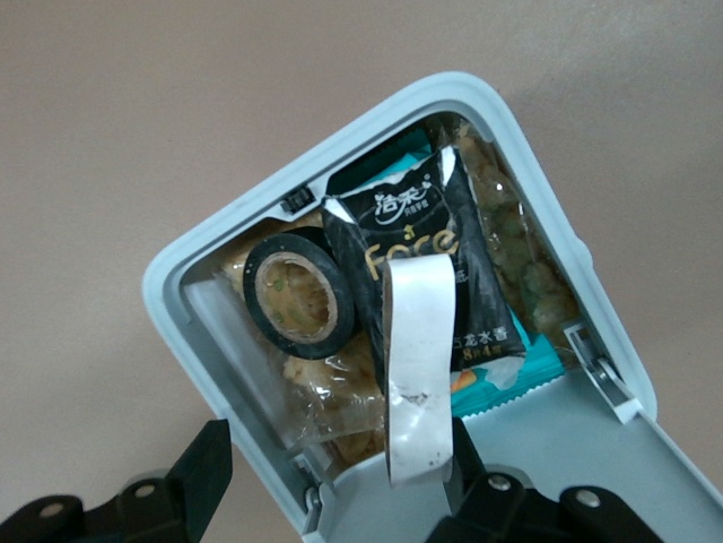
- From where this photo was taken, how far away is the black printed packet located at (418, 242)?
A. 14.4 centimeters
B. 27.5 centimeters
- A. 14.4 centimeters
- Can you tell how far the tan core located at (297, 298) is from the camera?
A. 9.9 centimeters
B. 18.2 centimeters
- B. 18.2 centimeters
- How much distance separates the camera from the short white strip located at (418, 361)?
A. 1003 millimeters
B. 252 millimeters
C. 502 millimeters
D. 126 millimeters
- D. 126 millimeters
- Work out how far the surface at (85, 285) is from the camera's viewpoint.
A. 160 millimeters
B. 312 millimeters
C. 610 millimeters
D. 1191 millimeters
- B. 312 millimeters
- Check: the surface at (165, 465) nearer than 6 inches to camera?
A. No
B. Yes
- A. No
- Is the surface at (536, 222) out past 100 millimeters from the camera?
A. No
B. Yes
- B. Yes
